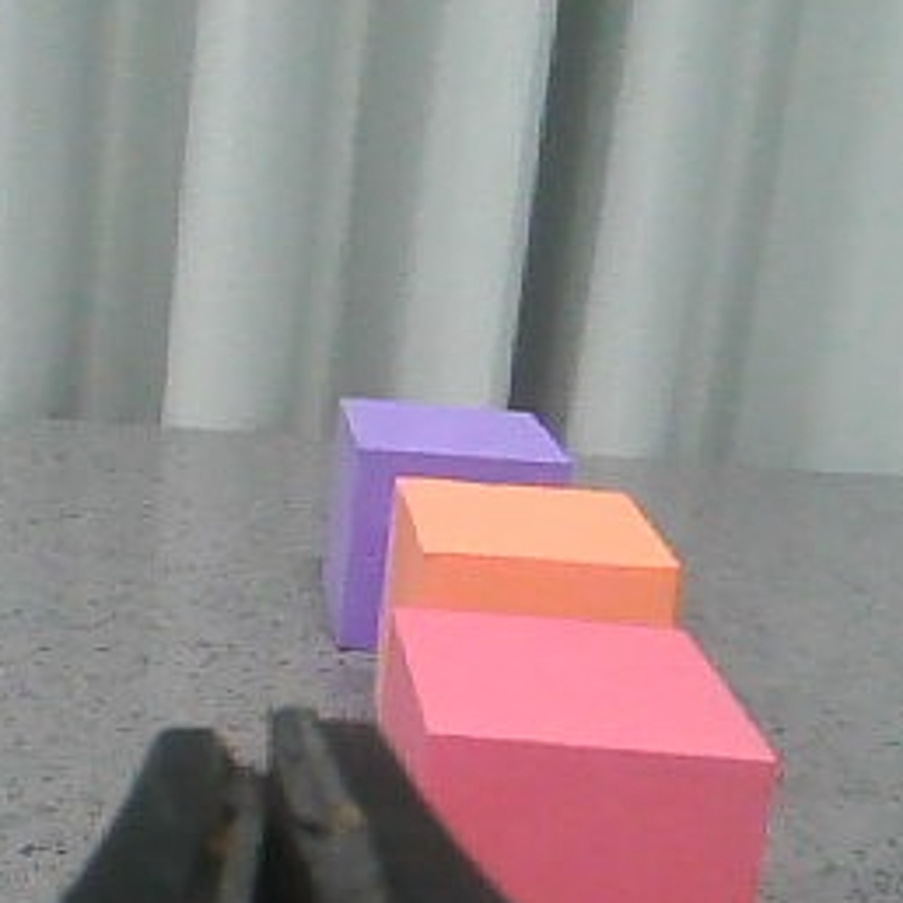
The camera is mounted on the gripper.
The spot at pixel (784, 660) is 0.0 centimeters above the tabletop.
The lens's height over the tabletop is 17.7 centimeters.
